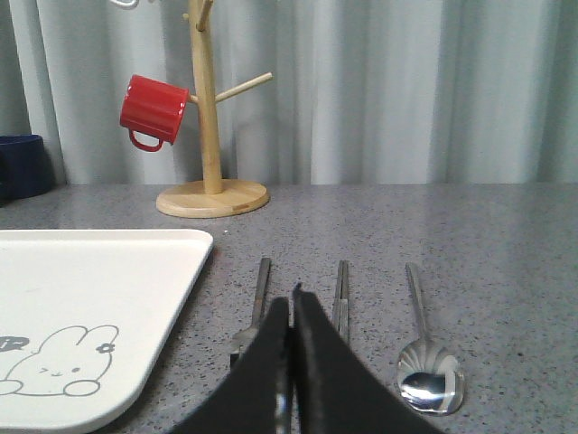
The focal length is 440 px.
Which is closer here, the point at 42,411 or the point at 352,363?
the point at 352,363

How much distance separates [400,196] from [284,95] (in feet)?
0.736

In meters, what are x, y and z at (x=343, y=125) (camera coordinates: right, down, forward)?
(0.084, -0.118, 0.649)

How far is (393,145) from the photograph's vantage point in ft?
2.169

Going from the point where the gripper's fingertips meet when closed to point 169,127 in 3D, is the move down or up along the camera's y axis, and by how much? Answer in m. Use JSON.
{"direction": "up", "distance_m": 0.125}

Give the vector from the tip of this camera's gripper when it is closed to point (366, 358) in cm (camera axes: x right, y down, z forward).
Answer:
(4.8, 6.4, 16.6)

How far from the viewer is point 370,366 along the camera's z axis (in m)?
0.275

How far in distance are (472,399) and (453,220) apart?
0.299m

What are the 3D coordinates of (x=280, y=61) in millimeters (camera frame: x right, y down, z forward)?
(-8, -210, 643)

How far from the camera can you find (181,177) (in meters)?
0.699

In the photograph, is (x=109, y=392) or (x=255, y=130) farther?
(x=255, y=130)

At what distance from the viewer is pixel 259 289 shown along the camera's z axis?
36.7 centimetres

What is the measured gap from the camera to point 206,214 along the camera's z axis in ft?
1.773

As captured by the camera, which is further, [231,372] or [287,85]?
[287,85]

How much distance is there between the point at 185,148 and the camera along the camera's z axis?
2.255 ft

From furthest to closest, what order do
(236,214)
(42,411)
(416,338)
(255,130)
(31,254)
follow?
(255,130) → (236,214) → (31,254) → (416,338) → (42,411)

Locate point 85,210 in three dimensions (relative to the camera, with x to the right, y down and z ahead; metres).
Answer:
(-0.259, 0.005, 0.578)

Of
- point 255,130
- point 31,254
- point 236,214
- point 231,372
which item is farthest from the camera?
point 255,130

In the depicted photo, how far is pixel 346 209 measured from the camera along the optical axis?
0.565 m

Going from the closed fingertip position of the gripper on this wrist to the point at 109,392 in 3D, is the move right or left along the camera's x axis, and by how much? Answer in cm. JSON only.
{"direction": "left", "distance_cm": 10.3}

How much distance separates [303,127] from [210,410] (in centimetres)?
62.0

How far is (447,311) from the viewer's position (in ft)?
1.095

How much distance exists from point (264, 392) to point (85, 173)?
0.715 metres

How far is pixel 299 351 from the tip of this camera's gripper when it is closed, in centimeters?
2.8

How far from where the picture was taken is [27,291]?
37.0cm

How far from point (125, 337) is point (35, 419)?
76 millimetres

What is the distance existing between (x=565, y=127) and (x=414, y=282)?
0.433 meters
